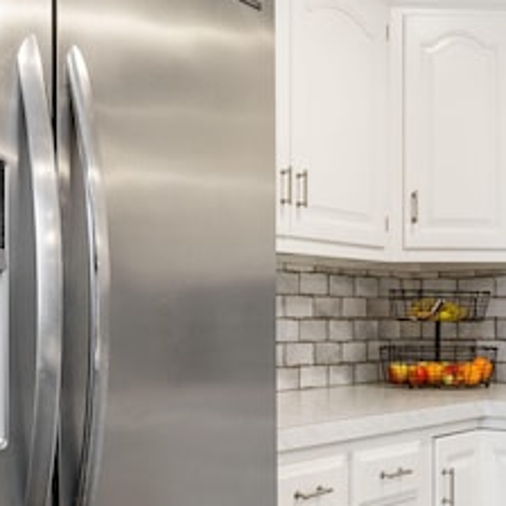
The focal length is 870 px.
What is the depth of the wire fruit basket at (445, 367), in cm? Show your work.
Edges: (380, 365), (495, 365)
Real size: about 38.5 cm
Size in the image = 495 - 380 = 115 px
Depth = focal length * real size / size in the image = 870 * 38.5 / 115 = 291.3 cm
